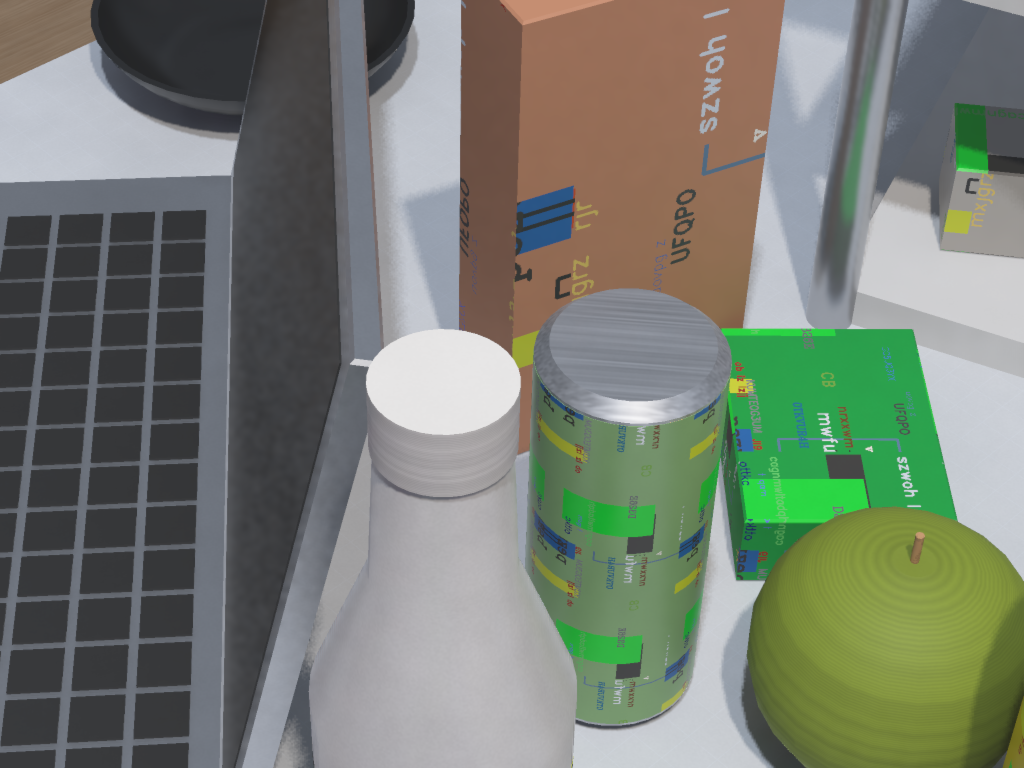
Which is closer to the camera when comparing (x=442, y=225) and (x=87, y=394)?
(x=87, y=394)

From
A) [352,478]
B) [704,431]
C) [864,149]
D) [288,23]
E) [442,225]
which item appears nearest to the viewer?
[352,478]

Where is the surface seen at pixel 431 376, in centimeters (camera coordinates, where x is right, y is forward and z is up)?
(-1.6, 41.4, 0.1)

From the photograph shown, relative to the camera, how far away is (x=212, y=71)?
87.8cm

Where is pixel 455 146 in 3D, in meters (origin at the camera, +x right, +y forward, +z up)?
(-0.023, 0.851, 0.095)

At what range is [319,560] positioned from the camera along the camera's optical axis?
51.0 cm

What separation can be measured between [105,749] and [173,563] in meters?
0.07

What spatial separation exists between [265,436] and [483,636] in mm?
173

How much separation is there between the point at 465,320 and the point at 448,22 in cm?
23.6

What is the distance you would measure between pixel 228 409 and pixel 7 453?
0.07m

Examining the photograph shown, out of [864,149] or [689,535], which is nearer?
[689,535]

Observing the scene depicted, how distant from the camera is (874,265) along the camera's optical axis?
77.9 centimetres

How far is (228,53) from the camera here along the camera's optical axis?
888 millimetres

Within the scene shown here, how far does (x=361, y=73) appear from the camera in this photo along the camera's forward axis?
548mm

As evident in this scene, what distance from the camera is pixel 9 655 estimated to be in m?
0.64

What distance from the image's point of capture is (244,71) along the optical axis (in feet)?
2.88

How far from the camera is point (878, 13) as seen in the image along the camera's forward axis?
2.236 feet

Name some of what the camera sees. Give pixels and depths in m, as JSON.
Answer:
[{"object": "box", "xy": [823, 435], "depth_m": 0.695}]
